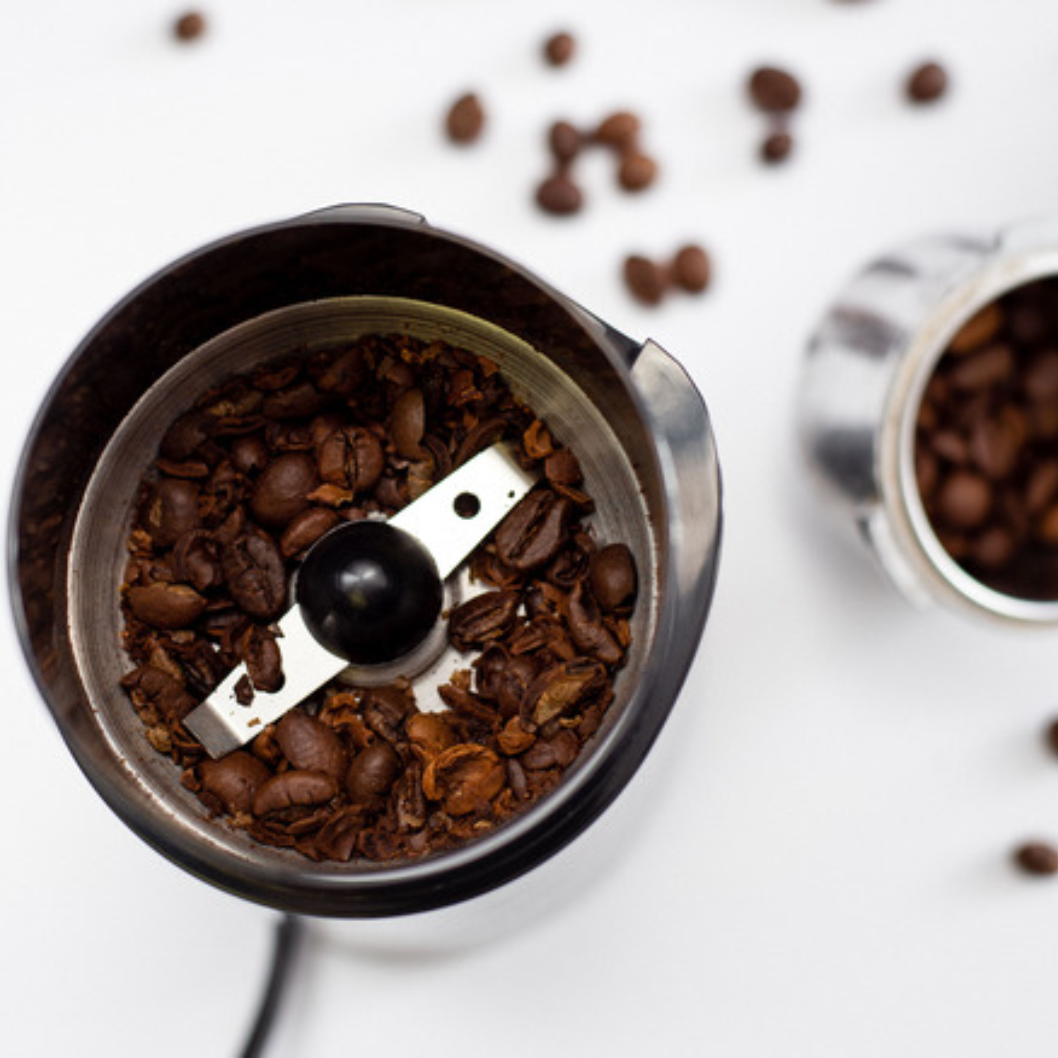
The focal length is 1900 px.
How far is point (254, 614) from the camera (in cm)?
25.8
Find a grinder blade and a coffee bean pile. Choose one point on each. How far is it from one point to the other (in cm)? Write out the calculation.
Grinder blade: at (320, 665), depth ≈ 25.7 cm
Coffee bean pile: at (252, 554), depth ≈ 25.8 cm
Gap across the image ≈ 1.8 cm
Depth gap = 25.8 - 25.7 = 0.1 cm
Distance = sqrt(gap across the image^2 + depth gap^2) = sqrt(1.8^2 + 0.1^2) = 1.8 cm
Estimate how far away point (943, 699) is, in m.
0.30
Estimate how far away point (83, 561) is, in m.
0.25
